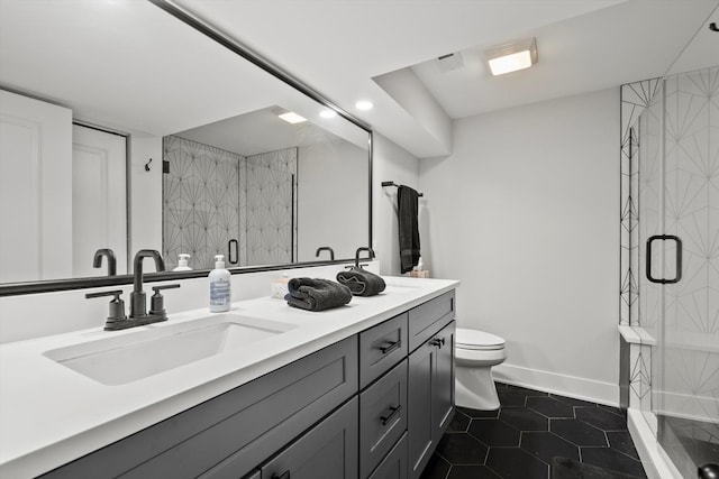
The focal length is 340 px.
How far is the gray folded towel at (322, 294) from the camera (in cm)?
128.6
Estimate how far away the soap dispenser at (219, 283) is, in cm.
120.4
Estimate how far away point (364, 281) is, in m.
1.594
